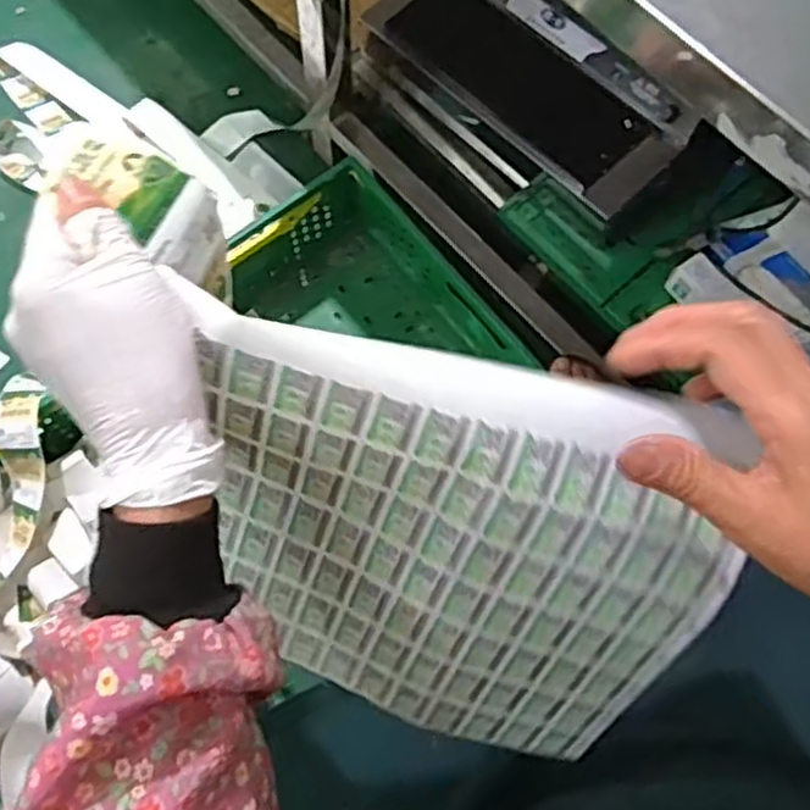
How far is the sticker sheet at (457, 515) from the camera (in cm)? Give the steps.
Opposite edges: (166, 283), (752, 428)
Physical size ≈ 28.0 cm
Size in the image = √((752 − 166)² + (428 − 283)²) = 604 px
Focal length ≈ 830 px
Depth = focal length × physical size / size in the image = 830 × 28.0 / 604 = 38.5 cm
